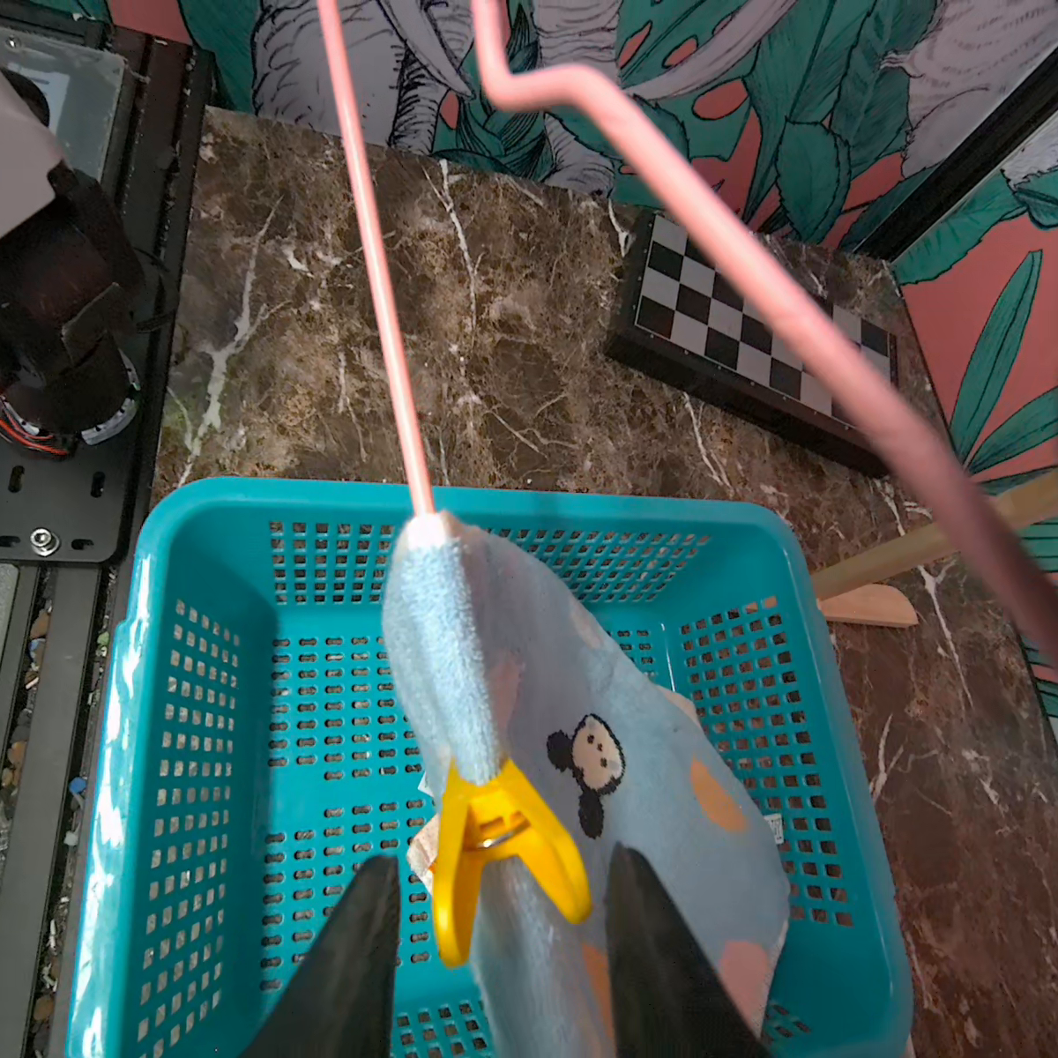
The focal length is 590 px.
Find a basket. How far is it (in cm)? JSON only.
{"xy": [258, 762], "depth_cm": 32.2}
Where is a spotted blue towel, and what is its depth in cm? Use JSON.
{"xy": [476, 681], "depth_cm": 12.5}
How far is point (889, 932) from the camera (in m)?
0.285
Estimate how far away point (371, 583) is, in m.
0.342
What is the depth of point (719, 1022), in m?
0.062
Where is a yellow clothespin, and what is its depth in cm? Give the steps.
Location: (499, 821)
Endpoints: (432, 872), (564, 828)
Size in the image = √((564 − 432)² + (872 − 828)²) = 139 px
Actual size ≈ 2.7 cm
Depth = focal length × actual size ÷ size in the image = 590 × 2.7 ÷ 139 = 11.5 cm
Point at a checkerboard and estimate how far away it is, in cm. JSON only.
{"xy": [688, 321], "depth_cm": 49.5}
